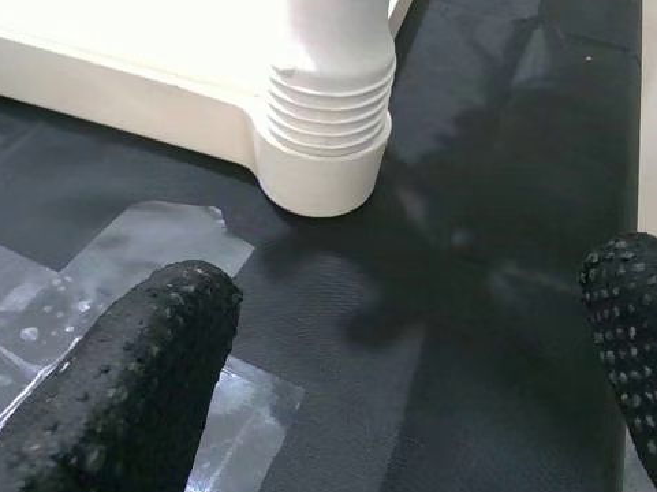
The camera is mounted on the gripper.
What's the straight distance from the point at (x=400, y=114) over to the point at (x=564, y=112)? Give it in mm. Looks like 95 millimeters.
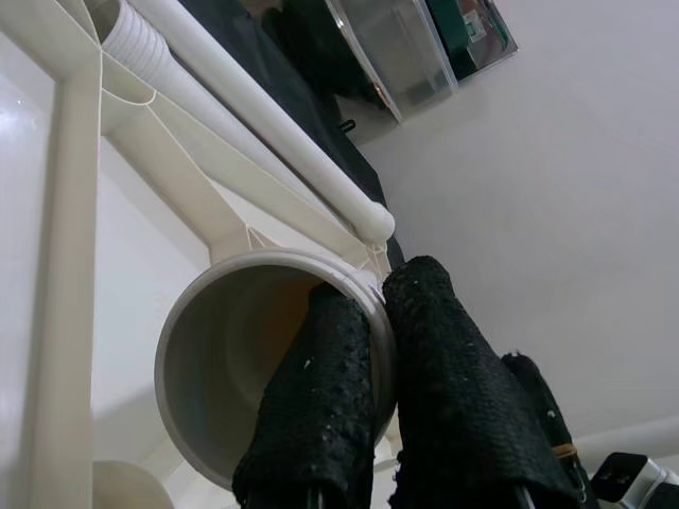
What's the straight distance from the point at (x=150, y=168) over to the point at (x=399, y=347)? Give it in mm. Looks like 239 millimeters.
